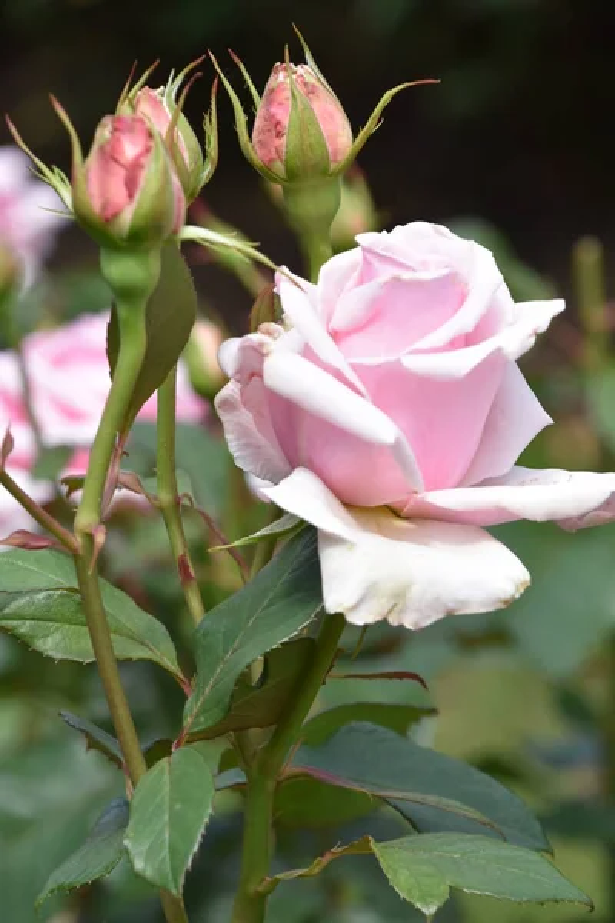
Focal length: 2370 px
Measured from the camera, the small green leaflet @ (414, 779) is 60.6 centimeters away.
When the rose petal @ (398, 562) and the pink rose @ (83, 382) are compared by camera distance, the farther is the pink rose.
Between the rose petal @ (398, 562) and point (412, 519), the distance is 2.8 centimeters.
Looking through the camera, the pink rose bud @ (128, 185) is about 48.3 centimeters away.
Looking through the camera, the rosebud with sepals @ (177, 126) is about 51.7 centimeters away.
